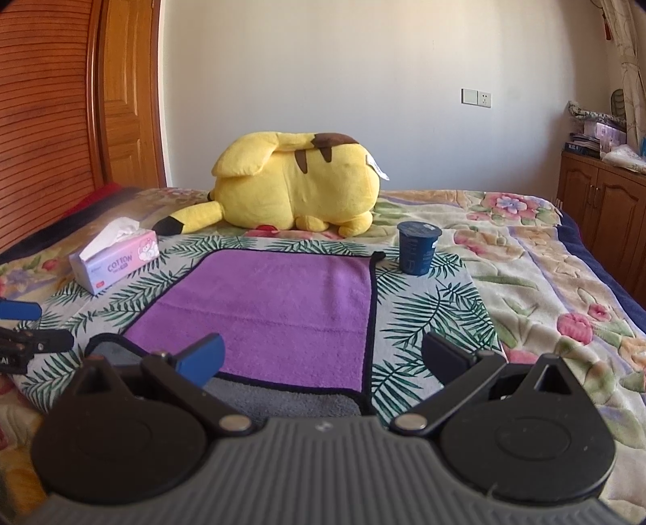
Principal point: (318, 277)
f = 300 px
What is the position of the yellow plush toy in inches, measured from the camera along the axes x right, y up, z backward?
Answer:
[-1.1, 6.7, -23.6]
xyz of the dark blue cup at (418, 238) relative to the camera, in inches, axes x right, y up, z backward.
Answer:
[5.1, 1.4, -15.5]
